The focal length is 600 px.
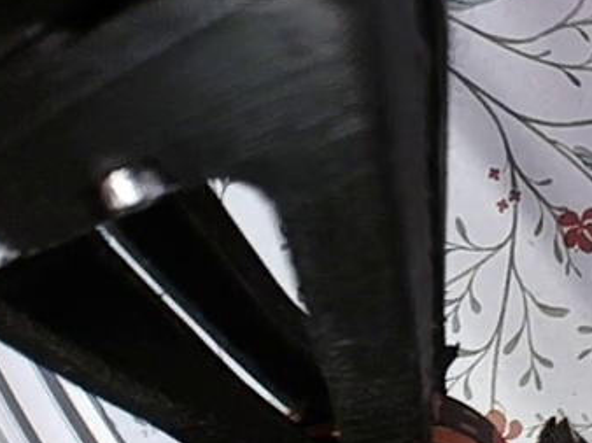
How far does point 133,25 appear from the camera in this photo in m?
0.04

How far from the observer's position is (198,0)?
0.03 m

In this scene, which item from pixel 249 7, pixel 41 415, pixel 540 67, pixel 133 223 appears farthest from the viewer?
pixel 41 415

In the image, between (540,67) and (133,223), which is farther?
(540,67)

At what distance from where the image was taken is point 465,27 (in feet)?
0.61

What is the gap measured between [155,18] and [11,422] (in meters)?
0.26

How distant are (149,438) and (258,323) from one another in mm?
155

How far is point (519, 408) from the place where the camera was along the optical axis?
0.586ft

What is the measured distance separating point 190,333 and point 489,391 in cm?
13.6

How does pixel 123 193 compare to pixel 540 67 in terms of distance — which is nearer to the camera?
pixel 123 193

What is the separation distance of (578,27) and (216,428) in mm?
171

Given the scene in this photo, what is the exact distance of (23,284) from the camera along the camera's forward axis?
6.3 cm

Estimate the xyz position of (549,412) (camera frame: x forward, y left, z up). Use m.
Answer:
(0.176, -0.080, -0.064)

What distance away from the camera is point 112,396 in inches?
2.74

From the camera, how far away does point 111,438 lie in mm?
227

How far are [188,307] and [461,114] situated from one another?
5.00 inches

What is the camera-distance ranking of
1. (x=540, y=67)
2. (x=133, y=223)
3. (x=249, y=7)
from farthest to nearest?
(x=540, y=67) → (x=133, y=223) → (x=249, y=7)

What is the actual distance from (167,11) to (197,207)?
0.06 m

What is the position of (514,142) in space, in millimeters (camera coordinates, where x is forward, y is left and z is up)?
(181, -70, 25)

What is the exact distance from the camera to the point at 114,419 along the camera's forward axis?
0.741ft

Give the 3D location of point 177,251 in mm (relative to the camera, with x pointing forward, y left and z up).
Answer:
(89, 18, -5)

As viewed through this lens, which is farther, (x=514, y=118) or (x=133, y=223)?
(x=514, y=118)

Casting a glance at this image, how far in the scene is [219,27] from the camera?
0.04 meters
